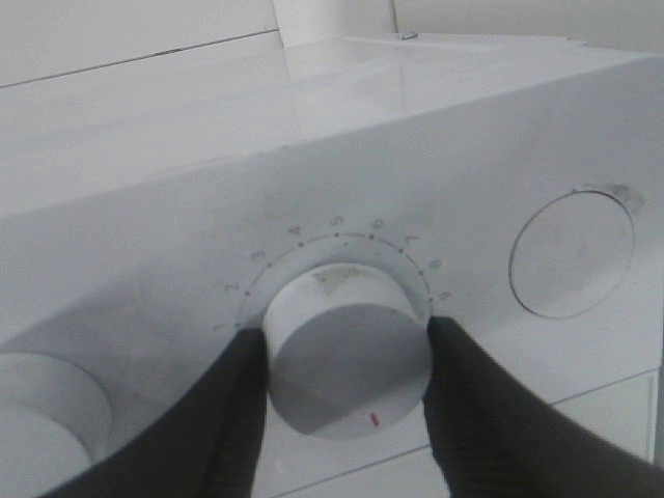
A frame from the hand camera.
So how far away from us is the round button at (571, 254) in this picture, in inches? 5.2 inches.
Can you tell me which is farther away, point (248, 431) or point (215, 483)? Point (248, 431).
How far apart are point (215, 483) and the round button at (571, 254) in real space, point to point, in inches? 4.0 inches.
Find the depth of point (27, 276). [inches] 4.2 inches.
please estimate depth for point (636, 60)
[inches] 4.7 inches.
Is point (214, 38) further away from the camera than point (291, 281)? Yes.
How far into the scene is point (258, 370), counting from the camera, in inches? 4.3 inches.
